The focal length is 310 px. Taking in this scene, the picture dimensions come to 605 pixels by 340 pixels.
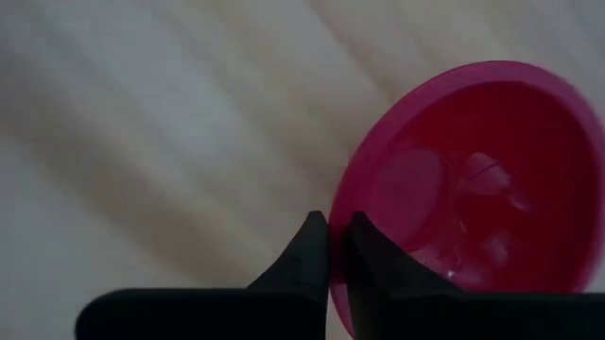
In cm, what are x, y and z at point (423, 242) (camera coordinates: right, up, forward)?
(4.9, -2.9, 12.5)

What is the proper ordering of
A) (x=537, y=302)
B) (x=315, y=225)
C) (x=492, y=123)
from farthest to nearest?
(x=492, y=123) > (x=315, y=225) > (x=537, y=302)

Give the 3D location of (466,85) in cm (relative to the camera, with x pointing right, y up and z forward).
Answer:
(5.2, 2.7, 9.7)

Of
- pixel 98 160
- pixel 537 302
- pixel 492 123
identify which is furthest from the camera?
pixel 98 160

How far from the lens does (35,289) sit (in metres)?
0.152

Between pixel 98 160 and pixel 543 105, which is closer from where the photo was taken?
pixel 543 105

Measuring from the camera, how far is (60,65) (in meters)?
0.138

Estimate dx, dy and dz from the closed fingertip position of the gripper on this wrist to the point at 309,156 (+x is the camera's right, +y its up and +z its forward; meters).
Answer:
(-0.008, 0.026, 0.041)

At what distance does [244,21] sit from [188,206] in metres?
0.092

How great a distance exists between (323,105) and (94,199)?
0.120m

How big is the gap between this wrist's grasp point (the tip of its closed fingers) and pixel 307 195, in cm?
4.5

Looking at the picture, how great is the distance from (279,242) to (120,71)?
110 mm

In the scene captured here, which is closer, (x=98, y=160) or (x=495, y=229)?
(x=495, y=229)

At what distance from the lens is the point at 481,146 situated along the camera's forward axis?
11.8 cm

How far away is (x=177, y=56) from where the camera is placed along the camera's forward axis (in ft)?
0.461

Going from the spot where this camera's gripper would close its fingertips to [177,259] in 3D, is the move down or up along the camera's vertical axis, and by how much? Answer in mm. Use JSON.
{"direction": "down", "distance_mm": 26}

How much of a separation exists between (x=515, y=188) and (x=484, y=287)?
42 millimetres

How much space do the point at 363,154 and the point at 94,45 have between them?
0.132 m

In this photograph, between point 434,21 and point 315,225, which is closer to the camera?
point 315,225

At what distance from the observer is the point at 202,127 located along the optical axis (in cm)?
14.6

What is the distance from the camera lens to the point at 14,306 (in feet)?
0.499

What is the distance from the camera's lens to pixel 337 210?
0.095m

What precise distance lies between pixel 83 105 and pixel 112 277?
8.5 cm

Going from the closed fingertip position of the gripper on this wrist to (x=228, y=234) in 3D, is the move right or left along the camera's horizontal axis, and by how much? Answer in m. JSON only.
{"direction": "left", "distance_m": 0.048}

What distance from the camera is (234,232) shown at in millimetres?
154

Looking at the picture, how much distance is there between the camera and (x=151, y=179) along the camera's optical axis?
0.148 meters

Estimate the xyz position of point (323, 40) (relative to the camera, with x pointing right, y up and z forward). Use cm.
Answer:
(0.9, 6.2, 14.3)
